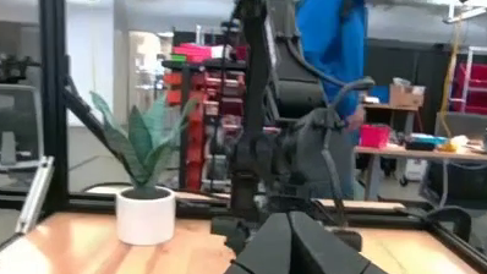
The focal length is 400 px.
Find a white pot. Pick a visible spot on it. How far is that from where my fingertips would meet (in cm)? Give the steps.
Where the fingertips would meet: pixel (286, 228), depth ~ 10.9 cm
White pot: pixel (143, 214), depth ~ 62.9 cm
Ahead = object depth - fingertip depth = 62.9 - 10.9 = 52.0 cm
Right of the fingertips ~ -17.6 cm
Down from the fingertips ~ 6.7 cm
Distance = sqrt(ahead**2 + right**2 + down**2) = sqrt(52.0**2 + (-17.6)**2 + 6.7**2) = 55.3 cm
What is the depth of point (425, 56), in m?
4.020
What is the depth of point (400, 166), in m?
3.714
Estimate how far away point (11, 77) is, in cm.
355.1
